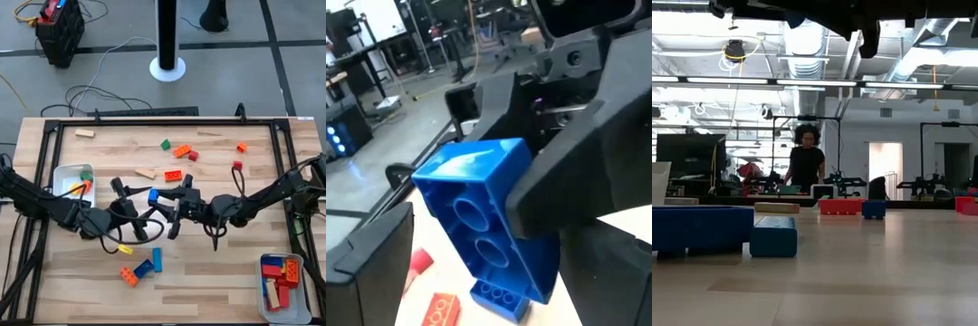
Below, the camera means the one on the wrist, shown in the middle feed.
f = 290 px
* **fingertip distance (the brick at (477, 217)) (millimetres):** 19
